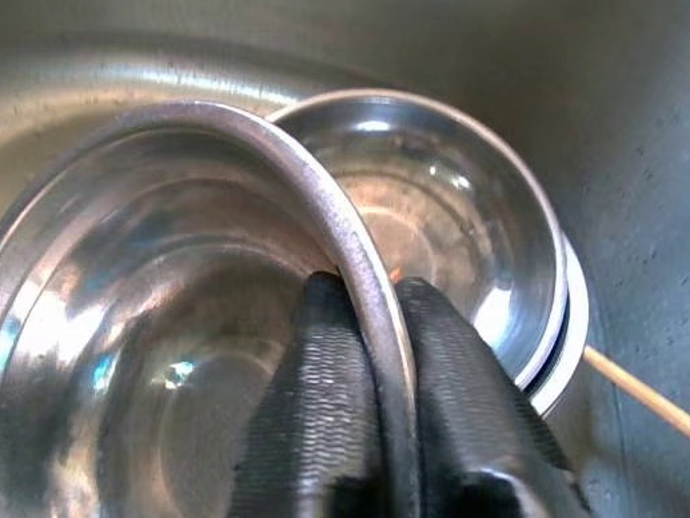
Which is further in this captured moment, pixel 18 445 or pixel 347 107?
pixel 347 107

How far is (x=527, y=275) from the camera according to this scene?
0.248 meters

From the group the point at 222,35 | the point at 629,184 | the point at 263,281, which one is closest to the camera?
the point at 263,281

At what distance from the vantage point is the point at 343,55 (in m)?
0.343

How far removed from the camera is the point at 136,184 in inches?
5.39

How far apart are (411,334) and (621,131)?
0.233 meters

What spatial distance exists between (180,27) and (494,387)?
34.6 centimetres

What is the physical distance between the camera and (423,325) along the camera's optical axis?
74 mm

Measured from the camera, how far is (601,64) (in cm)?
25.9

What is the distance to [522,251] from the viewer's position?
0.829ft

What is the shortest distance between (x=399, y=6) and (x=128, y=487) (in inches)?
10.95

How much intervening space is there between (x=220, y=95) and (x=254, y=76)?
26 mm

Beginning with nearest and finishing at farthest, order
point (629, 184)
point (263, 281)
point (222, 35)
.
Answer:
point (263, 281), point (629, 184), point (222, 35)

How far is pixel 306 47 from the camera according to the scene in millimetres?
345

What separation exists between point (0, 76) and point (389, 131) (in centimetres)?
24.7

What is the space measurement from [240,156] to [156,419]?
0.081 m

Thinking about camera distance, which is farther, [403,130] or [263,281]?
[403,130]

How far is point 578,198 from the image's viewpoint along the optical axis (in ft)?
0.929

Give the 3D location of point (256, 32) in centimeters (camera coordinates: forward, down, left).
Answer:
(34.3, -14.5, 5.7)

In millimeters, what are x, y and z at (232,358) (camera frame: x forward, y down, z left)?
(143, 26, 30)

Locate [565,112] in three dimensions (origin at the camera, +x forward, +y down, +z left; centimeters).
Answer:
(28.1, -7.5, -11.3)

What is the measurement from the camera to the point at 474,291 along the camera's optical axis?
26.0 cm

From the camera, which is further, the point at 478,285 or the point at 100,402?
the point at 478,285
